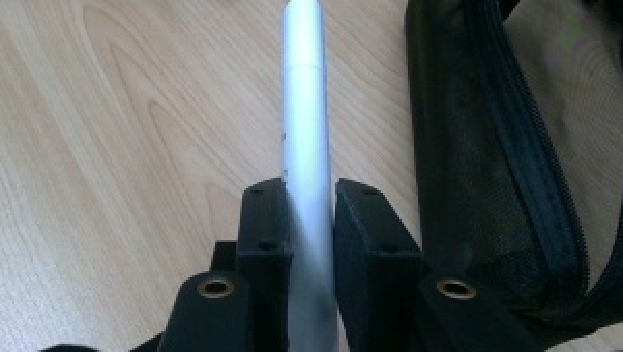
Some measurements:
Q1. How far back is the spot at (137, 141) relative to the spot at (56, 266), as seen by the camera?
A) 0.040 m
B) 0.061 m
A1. A) 0.040 m

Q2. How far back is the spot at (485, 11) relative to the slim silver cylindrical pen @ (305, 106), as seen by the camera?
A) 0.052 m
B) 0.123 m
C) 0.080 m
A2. A) 0.052 m

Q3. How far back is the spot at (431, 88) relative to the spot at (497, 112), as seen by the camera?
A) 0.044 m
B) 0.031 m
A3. A) 0.044 m

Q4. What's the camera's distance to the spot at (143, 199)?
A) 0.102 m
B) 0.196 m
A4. B) 0.196 m

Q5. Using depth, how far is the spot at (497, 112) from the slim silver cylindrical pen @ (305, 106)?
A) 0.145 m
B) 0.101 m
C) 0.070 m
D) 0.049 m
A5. C) 0.070 m

